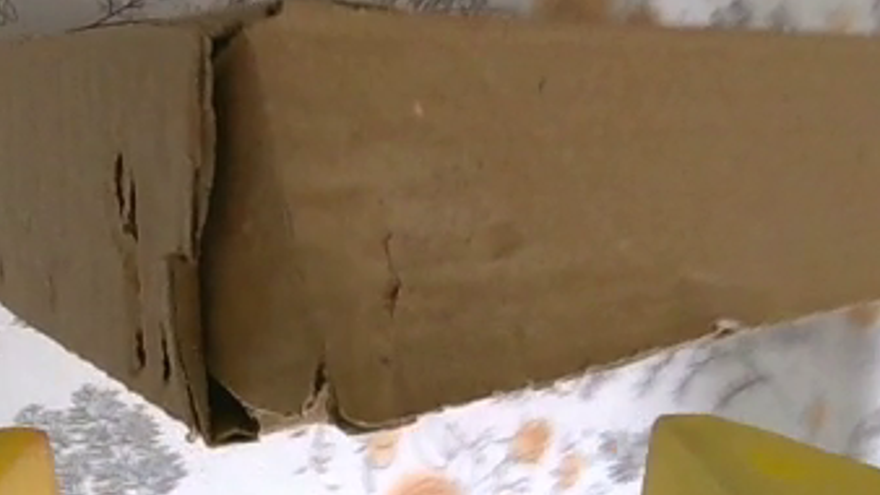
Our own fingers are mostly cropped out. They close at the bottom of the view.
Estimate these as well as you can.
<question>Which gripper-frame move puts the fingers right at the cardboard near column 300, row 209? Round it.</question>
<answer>Left: 1 cm / up: 1 cm / forward: 4 cm</answer>
